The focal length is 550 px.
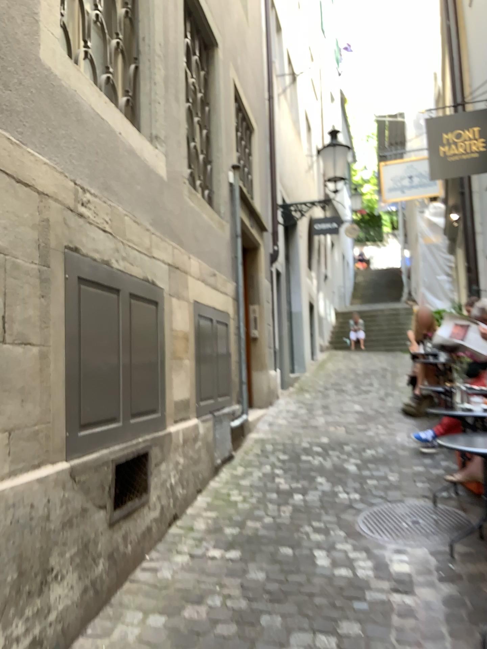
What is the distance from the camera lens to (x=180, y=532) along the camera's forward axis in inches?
126

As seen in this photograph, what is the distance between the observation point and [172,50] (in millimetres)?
3949

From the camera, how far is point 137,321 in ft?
9.76

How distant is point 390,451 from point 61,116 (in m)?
3.91

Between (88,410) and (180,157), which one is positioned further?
(180,157)

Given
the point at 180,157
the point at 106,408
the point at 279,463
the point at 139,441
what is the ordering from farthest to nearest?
the point at 279,463 > the point at 180,157 > the point at 139,441 > the point at 106,408

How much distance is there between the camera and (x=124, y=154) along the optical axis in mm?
2969

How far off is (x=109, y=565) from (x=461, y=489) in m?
2.43

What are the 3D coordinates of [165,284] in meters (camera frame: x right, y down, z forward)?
(-0.50, -0.24, 3.45)

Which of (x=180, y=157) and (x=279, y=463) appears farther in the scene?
(x=279, y=463)

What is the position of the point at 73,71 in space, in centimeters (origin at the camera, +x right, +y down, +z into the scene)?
(-78, -114, 248)

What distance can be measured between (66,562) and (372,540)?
5.69 feet

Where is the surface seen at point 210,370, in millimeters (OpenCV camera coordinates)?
(-276, 386, 4441)

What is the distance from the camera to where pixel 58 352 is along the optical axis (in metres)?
2.19

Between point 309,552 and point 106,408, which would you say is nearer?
point 106,408

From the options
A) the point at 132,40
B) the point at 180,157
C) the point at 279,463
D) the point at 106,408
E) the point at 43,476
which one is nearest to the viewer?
the point at 43,476

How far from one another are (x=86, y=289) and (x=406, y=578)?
2028 mm

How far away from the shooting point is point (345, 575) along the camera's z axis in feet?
8.71

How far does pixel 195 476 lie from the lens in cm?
382

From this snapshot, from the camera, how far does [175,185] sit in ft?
12.6

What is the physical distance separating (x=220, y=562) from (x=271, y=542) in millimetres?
368

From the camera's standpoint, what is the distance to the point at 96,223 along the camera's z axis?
2586 millimetres

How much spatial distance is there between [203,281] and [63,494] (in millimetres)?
2467
